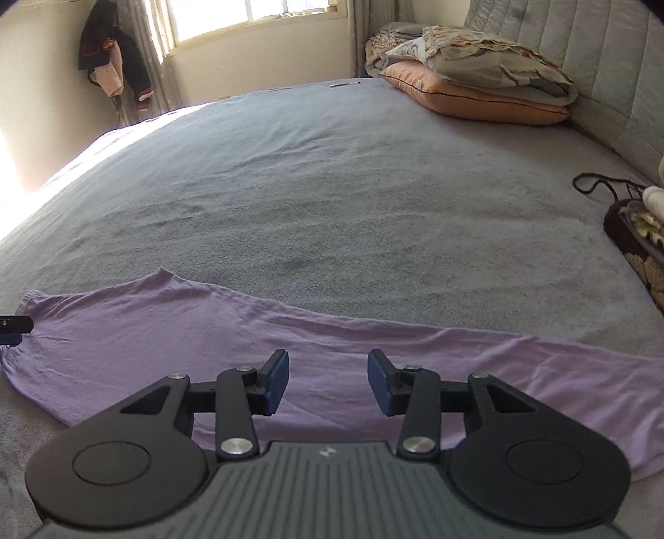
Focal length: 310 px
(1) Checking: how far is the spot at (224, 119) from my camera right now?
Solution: 0.868 m
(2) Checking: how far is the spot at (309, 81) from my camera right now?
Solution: 2.049 m
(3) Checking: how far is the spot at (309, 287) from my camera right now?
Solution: 0.269 m
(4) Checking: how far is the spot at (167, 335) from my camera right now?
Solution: 0.238 m
